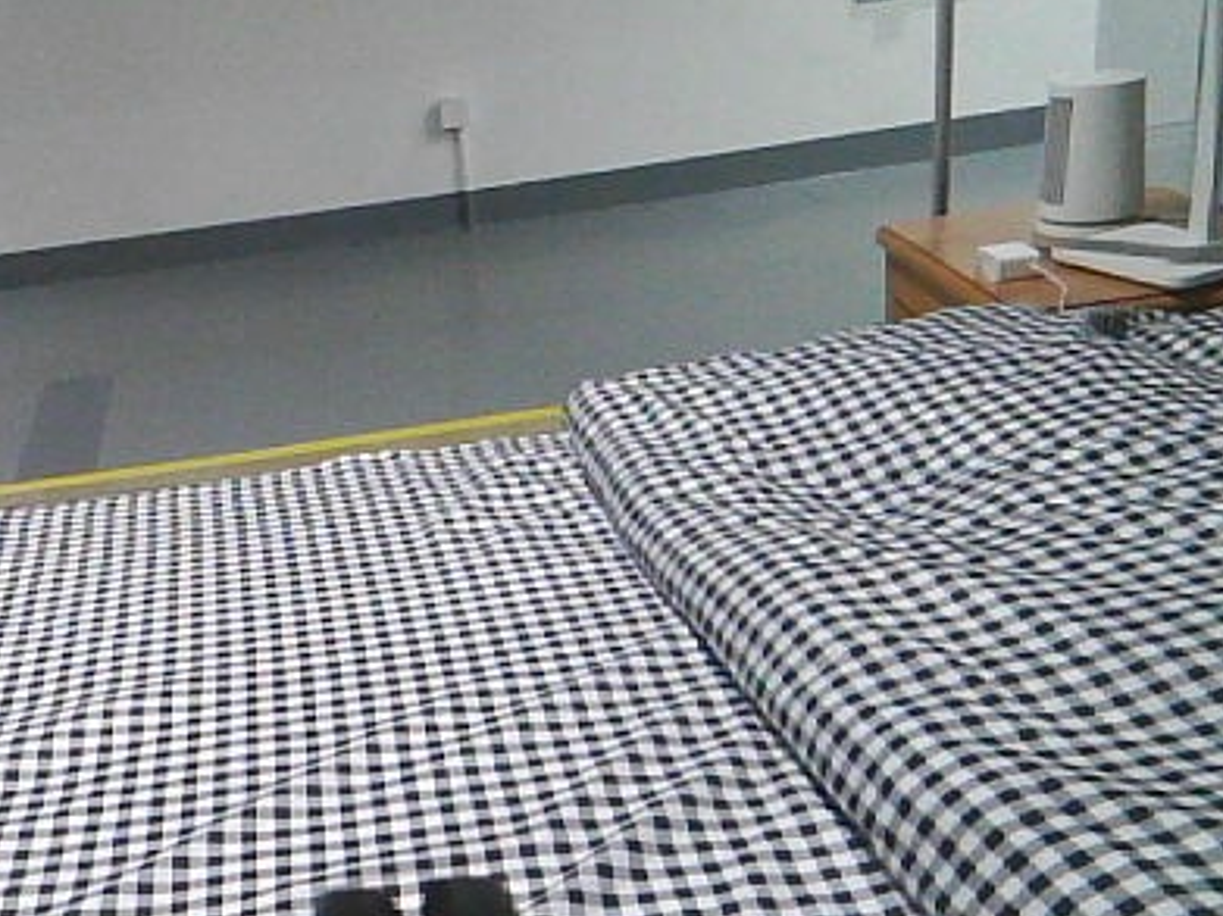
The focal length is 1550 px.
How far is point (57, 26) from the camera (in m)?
4.434
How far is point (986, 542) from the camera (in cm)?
106.2
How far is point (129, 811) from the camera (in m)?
0.998
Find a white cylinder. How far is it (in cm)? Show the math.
Position in the image: (1093, 139)
Edge pixels: (1091, 73), (1091, 223)
Size in the image = 223 - 73 = 150 px
Real size ≈ 17.8 cm
Depth = focal length × real size / size in the image = 1550 × 17.8 / 150 = 183.9 cm
